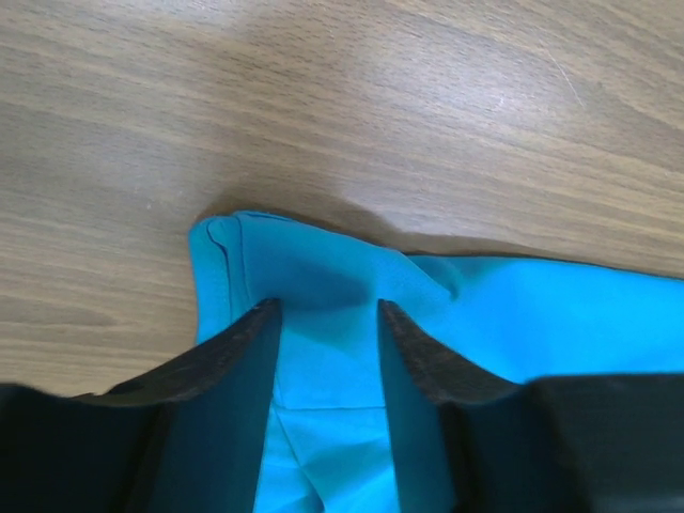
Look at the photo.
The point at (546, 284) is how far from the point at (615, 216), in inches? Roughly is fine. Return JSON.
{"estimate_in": 2}
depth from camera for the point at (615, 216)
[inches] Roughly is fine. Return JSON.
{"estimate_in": 8}
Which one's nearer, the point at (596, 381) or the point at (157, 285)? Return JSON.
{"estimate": "point at (596, 381)"}
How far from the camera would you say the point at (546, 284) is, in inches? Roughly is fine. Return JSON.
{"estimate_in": 8}
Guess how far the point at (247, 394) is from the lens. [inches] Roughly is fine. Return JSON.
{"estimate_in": 4}
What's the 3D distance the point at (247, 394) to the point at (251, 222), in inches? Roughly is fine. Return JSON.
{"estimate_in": 3}
